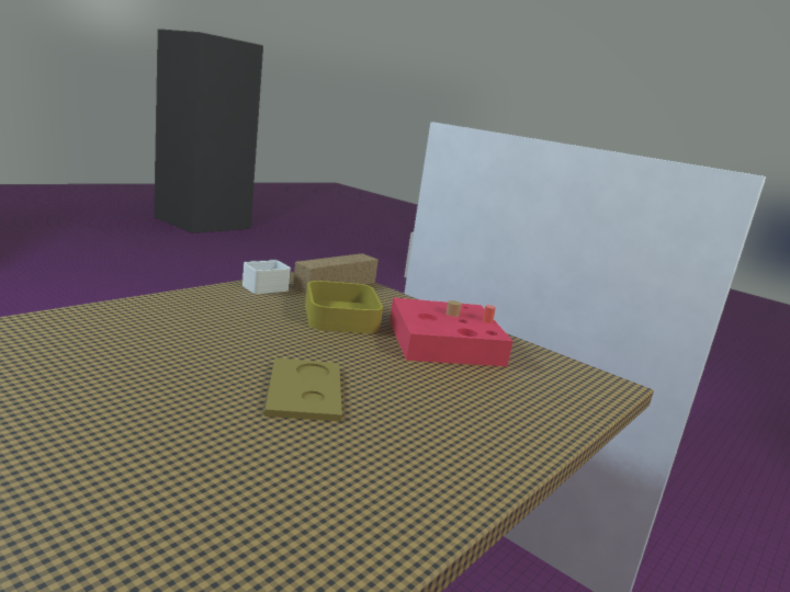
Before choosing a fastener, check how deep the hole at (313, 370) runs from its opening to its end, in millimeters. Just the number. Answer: 4
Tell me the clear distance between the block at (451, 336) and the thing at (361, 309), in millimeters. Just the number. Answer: 23
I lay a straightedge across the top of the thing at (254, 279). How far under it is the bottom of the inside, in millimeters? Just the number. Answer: 43
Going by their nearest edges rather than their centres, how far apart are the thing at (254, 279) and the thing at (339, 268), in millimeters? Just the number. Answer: 15
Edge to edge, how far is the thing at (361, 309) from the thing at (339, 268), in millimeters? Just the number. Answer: 34
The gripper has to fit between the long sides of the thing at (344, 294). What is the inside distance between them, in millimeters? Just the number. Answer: 112
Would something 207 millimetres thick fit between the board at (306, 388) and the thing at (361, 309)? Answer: No
